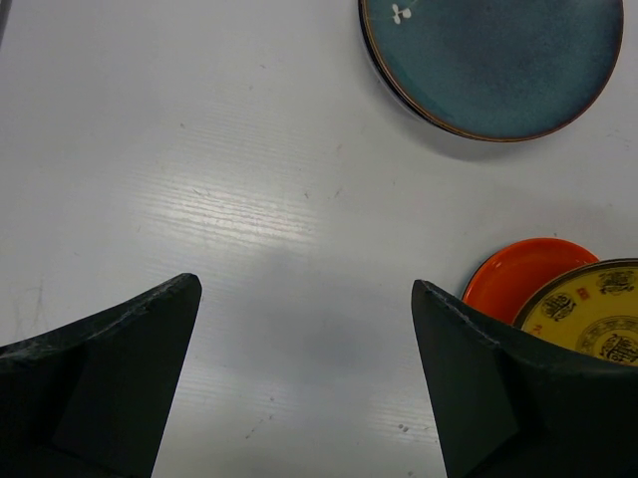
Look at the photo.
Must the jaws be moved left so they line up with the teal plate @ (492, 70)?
no
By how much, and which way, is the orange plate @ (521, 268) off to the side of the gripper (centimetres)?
I'd say 18.3 cm right.
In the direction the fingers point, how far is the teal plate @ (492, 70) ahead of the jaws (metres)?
0.236 m from the fingertips.
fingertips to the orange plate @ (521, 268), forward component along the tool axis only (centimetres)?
Around 11.9 cm forward.
